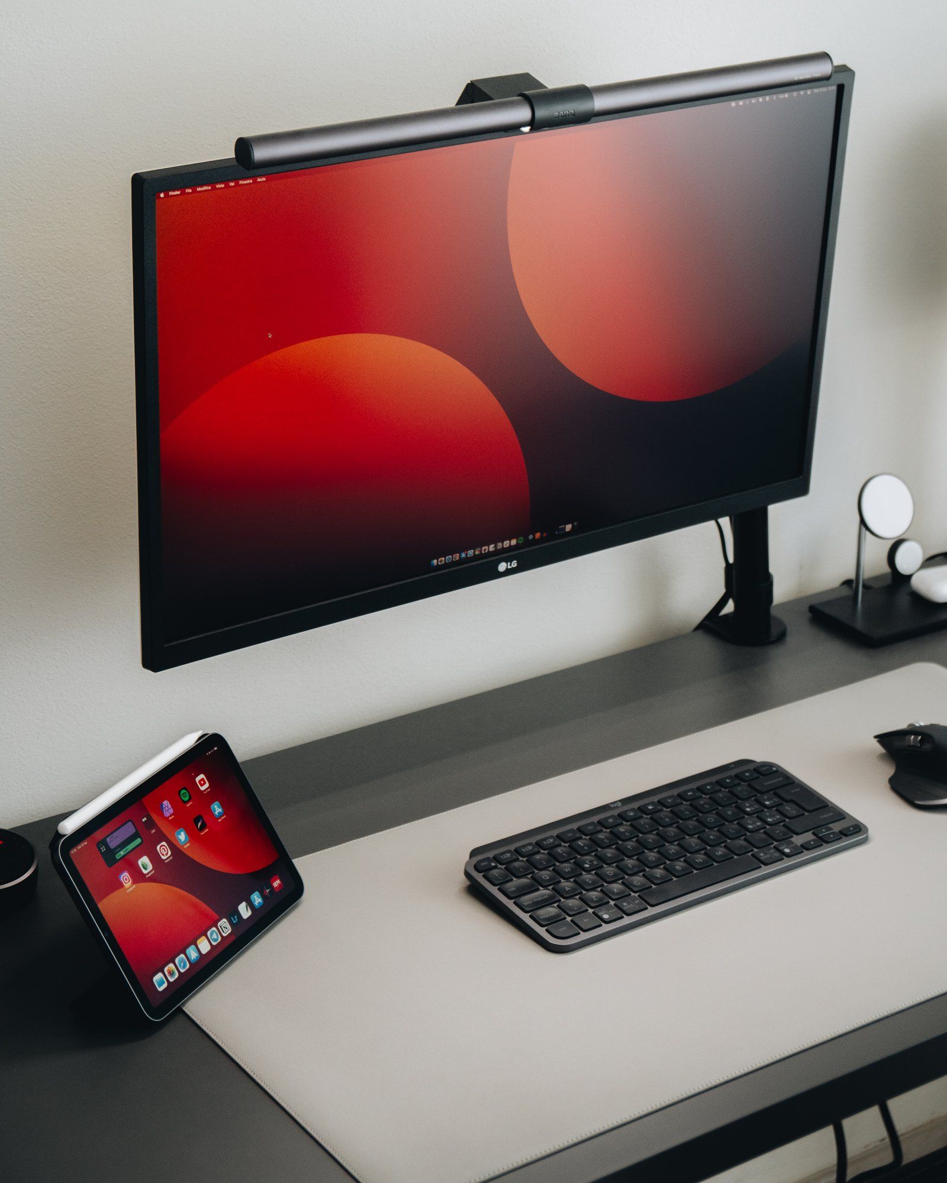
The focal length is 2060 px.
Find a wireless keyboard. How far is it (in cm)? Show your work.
Position in the image: (659, 852)
Edges: (485, 898), (837, 805)
Size in the image = sqrt((837 - 485)**2 + (898 - 805)**2) = 364 px
Physical size ~ 25.7 cm
Distance = focal length * physical size / size in the image = 2060 * 25.7 / 364 = 145.4 cm
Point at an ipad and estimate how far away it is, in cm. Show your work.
Position in the image: (179, 874)
Edges: (134, 992), (226, 742)
Size in the image = sqrt((226 - 134)**2 + (992 - 742)**2) = 266 px
Physical size ~ 17.9 cm
Distance = focal length * physical size / size in the image = 2060 * 17.9 / 266 = 138.6 cm
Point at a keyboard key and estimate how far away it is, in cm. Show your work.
Position in the image: (698, 880)
Edges: (643, 899), (754, 860)
Size in the image = sqrt((754 - 643)**2 + (899 - 860)**2) = 118 px
Physical size ~ 8.2 cm
Distance = focal length * physical size / size in the image = 2060 * 8.2 / 118 = 143.2 cm
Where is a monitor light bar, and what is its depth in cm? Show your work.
Position in the image: (527, 110)
Edges: (233, 152), (830, 62)
Size in the image = sqrt((830 - 233)**2 + (152 - 62)**2) = 604 px
Physical size ~ 41.3 cm
Distance = focal length * physical size / size in the image = 2060 * 41.3 / 604 = 140.9 cm
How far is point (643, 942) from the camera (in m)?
1.38
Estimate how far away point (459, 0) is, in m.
1.57
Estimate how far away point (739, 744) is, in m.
1.60
